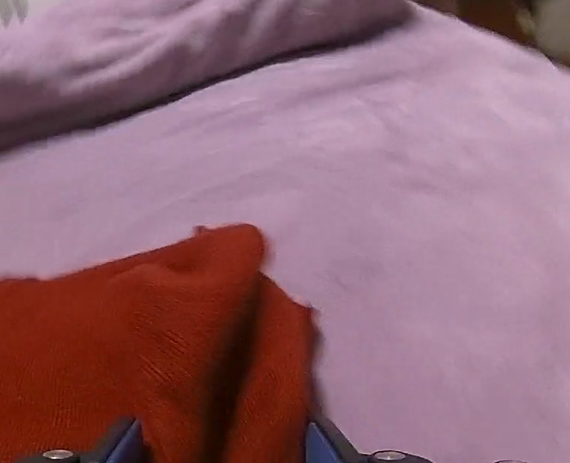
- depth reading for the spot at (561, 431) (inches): 7
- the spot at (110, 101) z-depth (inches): 26
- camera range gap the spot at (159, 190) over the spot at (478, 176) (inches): 4
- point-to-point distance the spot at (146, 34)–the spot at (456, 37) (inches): 15
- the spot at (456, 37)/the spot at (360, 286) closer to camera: spot at (360, 286)
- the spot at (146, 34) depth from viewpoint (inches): 26
